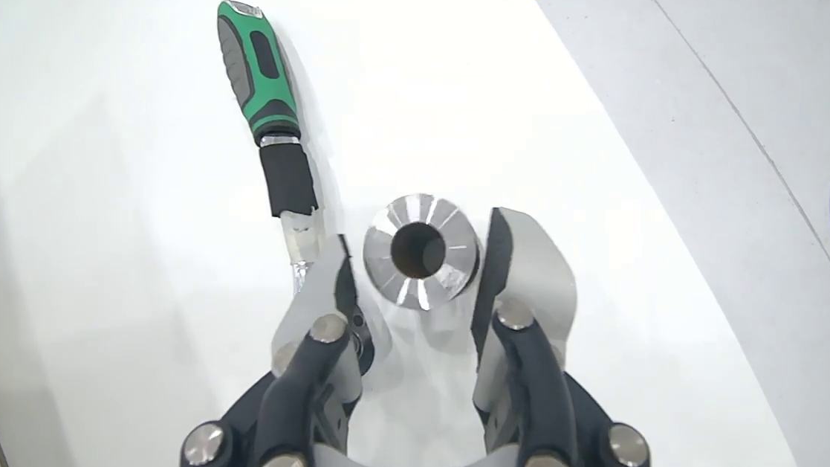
Q: If I poke the green handle on its left side, will it slide toward the centre of the photo?
A: yes
Q: Which side of the frame, right or left, is free of the green handle?
A: right
